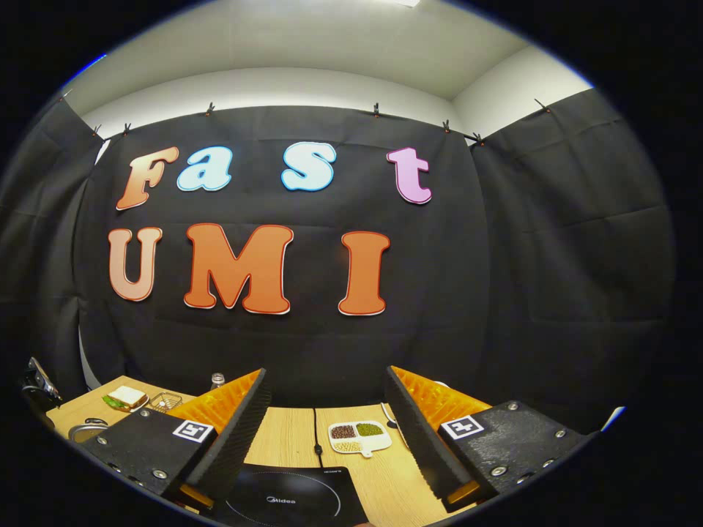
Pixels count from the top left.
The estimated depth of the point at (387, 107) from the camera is 129 centimetres.
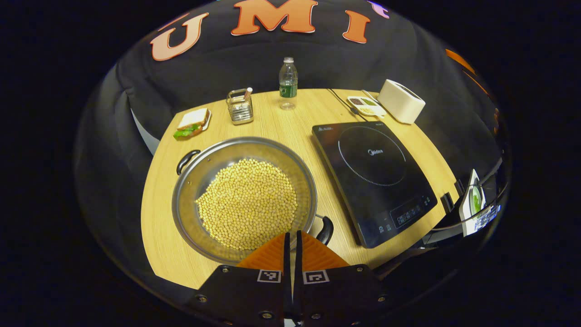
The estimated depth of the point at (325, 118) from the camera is 46 centimetres.
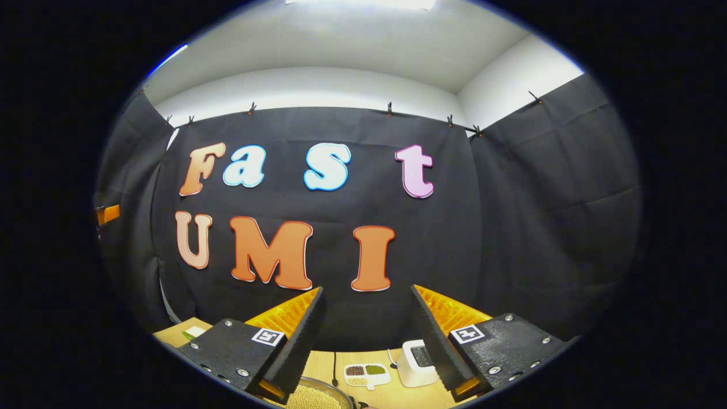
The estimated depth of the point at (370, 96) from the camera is 136 centimetres.
